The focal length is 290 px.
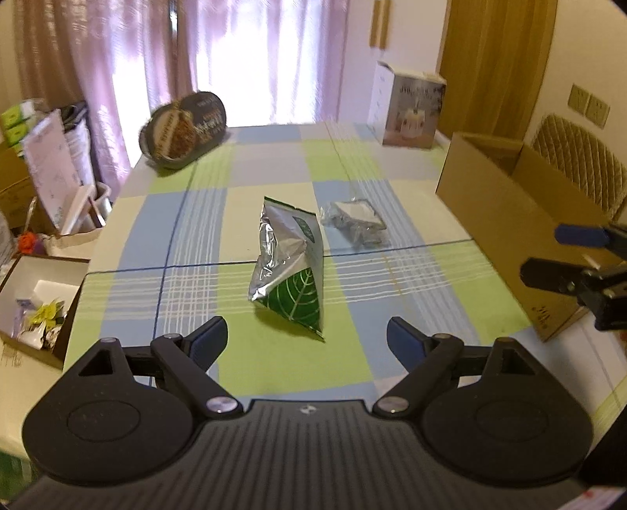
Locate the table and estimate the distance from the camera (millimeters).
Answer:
[274, 369], 265 millimeters

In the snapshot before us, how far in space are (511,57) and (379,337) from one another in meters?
0.96

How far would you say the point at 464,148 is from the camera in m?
0.40

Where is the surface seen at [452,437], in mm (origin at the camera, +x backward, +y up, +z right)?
(-46, -38, 29)

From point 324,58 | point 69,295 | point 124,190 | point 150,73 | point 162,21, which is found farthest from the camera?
point 324,58

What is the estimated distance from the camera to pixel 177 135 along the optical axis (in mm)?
472

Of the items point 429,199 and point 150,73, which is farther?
point 150,73

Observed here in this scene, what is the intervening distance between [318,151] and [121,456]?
600 millimetres

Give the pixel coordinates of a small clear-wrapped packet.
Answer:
[355, 222]

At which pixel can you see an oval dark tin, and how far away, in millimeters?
(184,132), 484 millimeters

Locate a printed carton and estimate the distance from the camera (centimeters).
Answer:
(410, 110), 56.6 centimeters

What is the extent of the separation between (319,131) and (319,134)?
0.02 meters

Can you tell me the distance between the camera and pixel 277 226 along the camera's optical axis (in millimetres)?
348

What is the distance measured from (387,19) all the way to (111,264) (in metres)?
1.11

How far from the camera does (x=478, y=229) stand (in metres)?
0.40

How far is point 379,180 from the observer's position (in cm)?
52.0

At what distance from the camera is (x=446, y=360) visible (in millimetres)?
79

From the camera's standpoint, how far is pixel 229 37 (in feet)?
3.53

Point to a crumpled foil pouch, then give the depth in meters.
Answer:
(288, 267), 0.298 meters

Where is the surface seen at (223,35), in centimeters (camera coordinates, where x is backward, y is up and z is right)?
(-106.1, 101.0, -40.1)

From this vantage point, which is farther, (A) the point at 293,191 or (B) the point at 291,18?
(B) the point at 291,18

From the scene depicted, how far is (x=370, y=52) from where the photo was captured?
96.1cm
